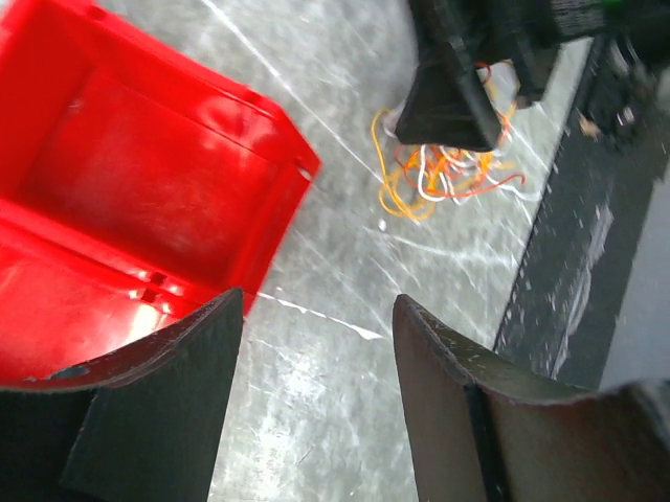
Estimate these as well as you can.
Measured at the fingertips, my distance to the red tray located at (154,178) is 19.6 cm.
